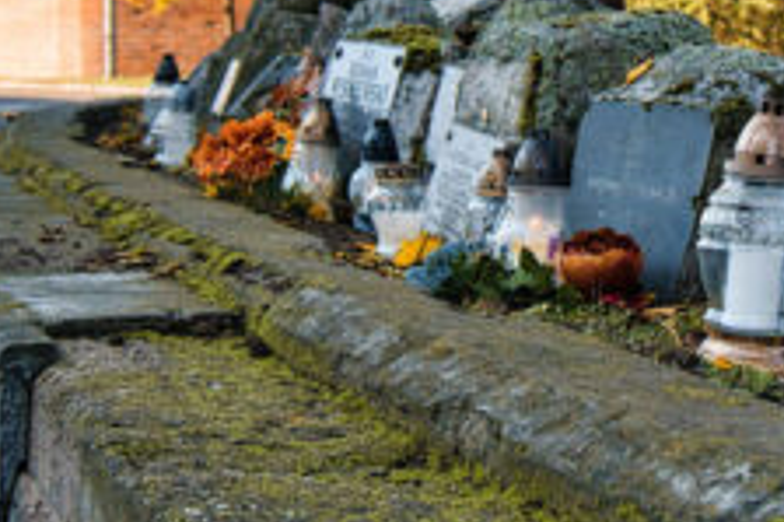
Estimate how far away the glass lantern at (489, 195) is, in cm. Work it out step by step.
Endpoints: (502, 145), (477, 245)
True size ≈ 25.6 cm
Apparent size = √((502 - 477)² + (245 - 145)²) = 103 px
Focal length ≈ 1470 px
Depth = focal length × true size / apparent size = 1470 × 25.6 / 103 = 365.4 cm
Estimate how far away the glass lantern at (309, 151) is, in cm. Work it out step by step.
Endpoints: (326, 100), (299, 200)
True size ≈ 33.6 cm
Apparent size = √((326 - 299)² + (200 - 100)²) = 104 px
Depth = focal length × true size / apparent size = 1470 × 33.6 / 104 = 474.9 cm
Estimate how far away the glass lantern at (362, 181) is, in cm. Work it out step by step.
Endpoints: (390, 122), (352, 224)
True size ≈ 31.6 cm
Apparent size = √((390 - 352)² + (224 - 122)²) = 109 px
Depth = focal length × true size / apparent size = 1470 × 31.6 / 109 = 426.2 cm
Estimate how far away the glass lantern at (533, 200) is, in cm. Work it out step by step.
Endpoints: (548, 133), (508, 267)
True size ≈ 32.4 cm
Apparent size = √((548 - 508)² + (267 - 133)²) = 140 px
Depth = focal length × true size / apparent size = 1470 × 32.4 / 140 = 340.2 cm
